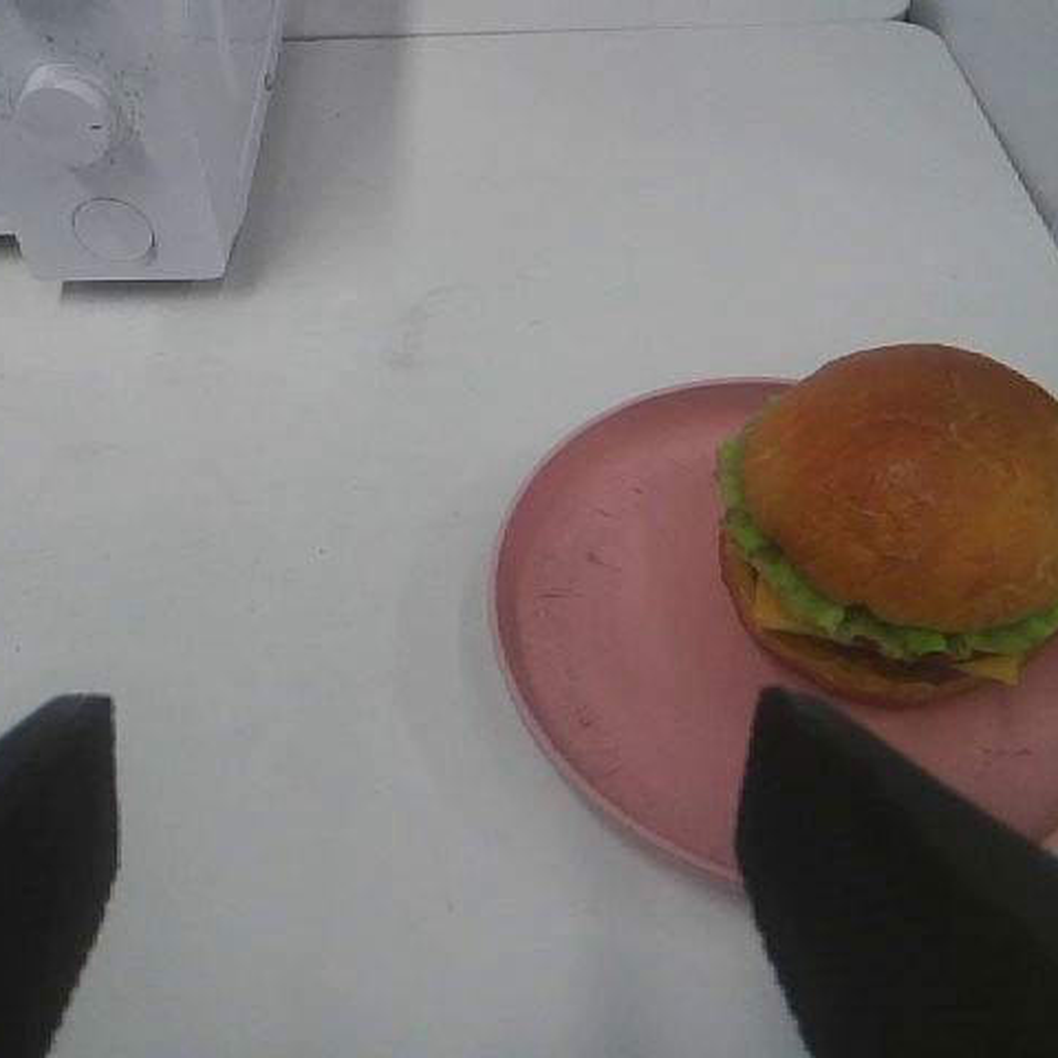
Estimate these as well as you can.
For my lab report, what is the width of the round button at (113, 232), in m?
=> roughly 0.04 meters
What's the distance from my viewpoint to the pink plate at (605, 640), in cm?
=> That's 40 centimeters.
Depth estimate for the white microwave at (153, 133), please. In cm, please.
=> 46 centimeters.
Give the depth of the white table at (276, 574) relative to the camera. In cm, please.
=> 43 centimeters.
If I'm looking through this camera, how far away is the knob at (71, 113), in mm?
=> 434 millimeters, roughly.
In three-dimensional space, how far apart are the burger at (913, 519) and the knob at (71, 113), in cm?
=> Around 34 centimeters, point to point.
